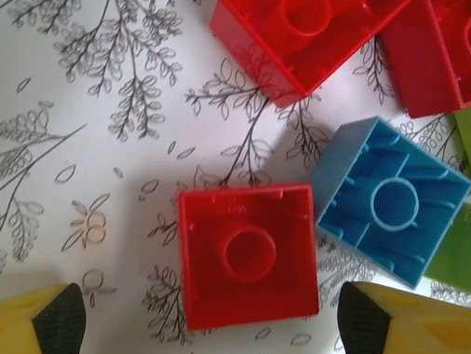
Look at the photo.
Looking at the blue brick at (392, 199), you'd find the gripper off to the left in this shot.
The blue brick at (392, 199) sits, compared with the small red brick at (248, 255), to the right in the photo.
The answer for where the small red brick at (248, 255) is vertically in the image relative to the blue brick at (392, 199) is down.
